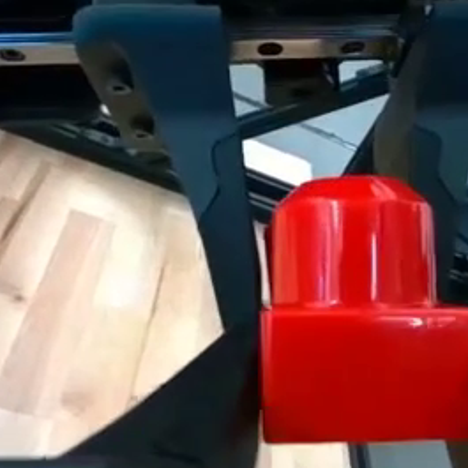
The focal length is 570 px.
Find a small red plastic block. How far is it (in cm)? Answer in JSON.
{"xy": [369, 350], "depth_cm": 8.3}
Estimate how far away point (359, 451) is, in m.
0.477
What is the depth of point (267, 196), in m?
0.675
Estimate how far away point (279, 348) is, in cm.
8.4
